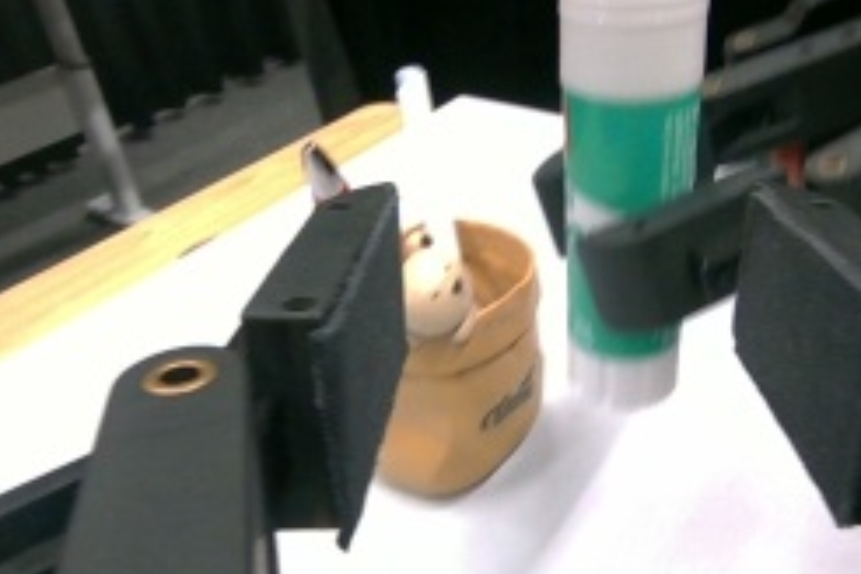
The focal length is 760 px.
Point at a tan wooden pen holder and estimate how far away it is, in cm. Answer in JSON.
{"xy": [467, 407], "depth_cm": 26.8}
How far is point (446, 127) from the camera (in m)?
0.58
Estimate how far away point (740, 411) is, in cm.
31.8
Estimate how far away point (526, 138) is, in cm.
55.2
